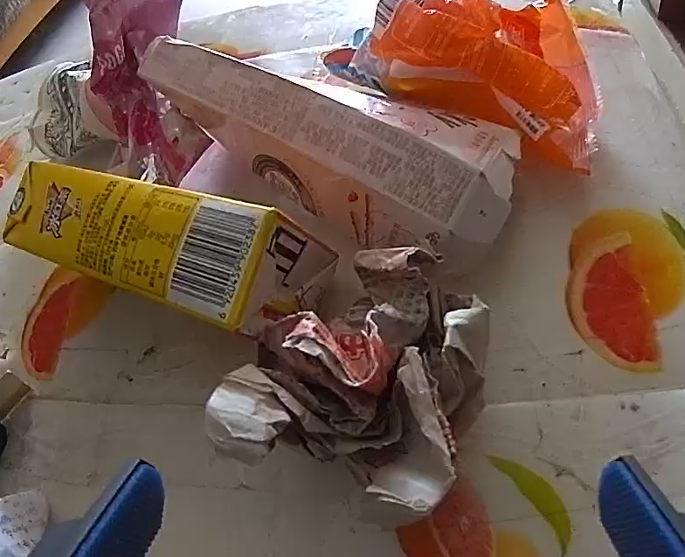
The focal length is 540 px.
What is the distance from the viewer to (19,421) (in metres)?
0.203

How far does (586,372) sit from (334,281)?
0.326 ft

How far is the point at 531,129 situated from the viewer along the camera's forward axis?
201 mm

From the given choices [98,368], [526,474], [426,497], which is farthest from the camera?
[98,368]

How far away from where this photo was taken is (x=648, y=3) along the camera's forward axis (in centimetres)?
59.3

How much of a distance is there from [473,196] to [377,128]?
0.040m

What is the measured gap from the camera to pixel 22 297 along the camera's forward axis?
245mm

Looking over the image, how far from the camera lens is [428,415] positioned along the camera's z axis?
0.432ft

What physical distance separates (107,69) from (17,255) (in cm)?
11.3

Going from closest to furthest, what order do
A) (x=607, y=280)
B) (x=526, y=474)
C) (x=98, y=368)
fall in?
1. (x=526, y=474)
2. (x=607, y=280)
3. (x=98, y=368)

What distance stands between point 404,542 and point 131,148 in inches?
8.54

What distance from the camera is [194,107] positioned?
0.214 m

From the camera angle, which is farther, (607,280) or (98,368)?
(98,368)

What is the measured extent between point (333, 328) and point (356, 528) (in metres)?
0.068

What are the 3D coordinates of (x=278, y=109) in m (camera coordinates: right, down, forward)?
(-0.024, -0.062, 0.192)

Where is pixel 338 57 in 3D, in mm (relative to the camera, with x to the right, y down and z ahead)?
(-3, -108, 248)

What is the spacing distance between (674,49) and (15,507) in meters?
0.755

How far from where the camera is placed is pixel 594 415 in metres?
0.159

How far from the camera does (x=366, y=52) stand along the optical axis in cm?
22.0

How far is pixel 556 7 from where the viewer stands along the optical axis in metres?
0.235

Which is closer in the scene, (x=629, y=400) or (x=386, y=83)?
(x=629, y=400)

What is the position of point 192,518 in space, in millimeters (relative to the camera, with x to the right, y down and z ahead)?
(-53, 81, 167)
